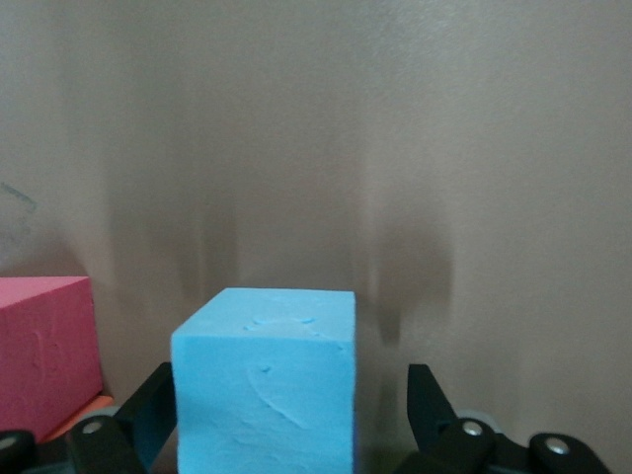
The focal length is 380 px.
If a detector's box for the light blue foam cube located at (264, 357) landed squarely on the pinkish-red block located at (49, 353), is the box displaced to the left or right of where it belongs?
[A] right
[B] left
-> B
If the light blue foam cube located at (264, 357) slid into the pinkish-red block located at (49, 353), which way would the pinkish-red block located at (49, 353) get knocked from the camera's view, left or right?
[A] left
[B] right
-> A
